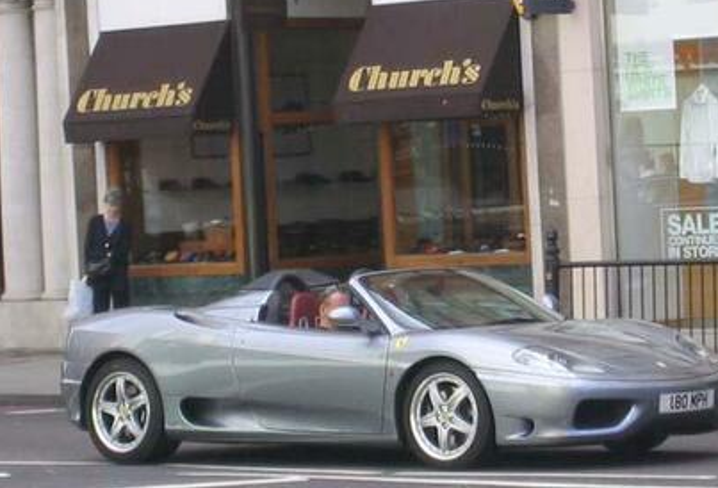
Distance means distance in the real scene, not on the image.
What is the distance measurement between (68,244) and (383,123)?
15.2ft

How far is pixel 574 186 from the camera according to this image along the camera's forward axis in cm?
2302

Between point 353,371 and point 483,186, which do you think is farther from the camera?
point 483,186

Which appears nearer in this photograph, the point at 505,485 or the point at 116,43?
the point at 505,485

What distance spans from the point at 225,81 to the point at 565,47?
13.8 ft

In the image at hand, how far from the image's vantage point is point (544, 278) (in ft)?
70.0

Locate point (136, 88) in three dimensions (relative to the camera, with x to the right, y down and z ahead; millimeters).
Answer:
(-2525, -1769, 25218)

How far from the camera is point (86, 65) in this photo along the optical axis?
26061mm

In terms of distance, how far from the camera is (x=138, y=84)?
25.2m

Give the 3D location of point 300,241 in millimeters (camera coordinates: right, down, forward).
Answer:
(-682, -31, 25764)

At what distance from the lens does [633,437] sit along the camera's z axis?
13208mm

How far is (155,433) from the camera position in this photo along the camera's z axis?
587 inches

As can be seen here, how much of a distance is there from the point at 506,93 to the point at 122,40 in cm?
523

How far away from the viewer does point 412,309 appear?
14.2m

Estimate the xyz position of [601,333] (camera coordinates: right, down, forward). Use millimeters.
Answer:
(1516, 563, 13853)

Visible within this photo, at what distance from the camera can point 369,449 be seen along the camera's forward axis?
599 inches

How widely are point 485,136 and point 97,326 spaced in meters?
9.18

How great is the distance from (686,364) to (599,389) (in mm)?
834

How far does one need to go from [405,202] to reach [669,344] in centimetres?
1061

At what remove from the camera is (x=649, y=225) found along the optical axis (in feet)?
75.6

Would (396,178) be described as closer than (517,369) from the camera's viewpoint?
No
